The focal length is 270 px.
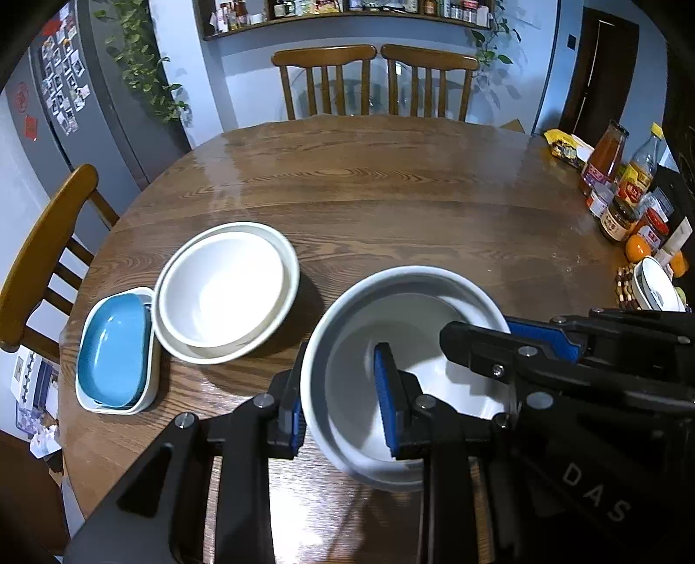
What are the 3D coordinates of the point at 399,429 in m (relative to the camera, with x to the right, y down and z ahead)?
(0.014, 0.041, 0.066)

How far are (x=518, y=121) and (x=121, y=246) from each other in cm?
177.7

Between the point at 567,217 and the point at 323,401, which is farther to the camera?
the point at 567,217

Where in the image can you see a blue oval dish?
(115, 352)

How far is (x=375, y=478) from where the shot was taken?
0.237 ft

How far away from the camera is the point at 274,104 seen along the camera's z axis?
1.125m

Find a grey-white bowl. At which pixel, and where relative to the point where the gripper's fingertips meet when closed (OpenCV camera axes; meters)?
(435, 382), offset (0.043, 0.014, -0.009)

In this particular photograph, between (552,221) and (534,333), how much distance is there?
0.342 m

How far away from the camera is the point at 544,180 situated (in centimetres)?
37.6

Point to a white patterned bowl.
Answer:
(656,286)

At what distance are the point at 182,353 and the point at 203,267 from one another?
0.097 m

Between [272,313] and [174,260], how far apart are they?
0.404 ft

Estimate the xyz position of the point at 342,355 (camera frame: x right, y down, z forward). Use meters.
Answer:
(-0.002, 0.029, 0.105)

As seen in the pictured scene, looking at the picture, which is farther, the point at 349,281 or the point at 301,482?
the point at 349,281

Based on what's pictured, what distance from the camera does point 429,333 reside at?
0.408 ft

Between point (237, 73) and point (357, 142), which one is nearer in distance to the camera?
point (357, 142)

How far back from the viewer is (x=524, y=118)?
3.504ft

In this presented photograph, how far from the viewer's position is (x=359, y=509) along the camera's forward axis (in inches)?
5.79

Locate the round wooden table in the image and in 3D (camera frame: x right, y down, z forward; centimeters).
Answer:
(391, 195), at (5.7, -11.7, 33.9)

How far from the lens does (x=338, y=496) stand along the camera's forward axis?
0.505ft

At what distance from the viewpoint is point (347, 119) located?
1.652 feet
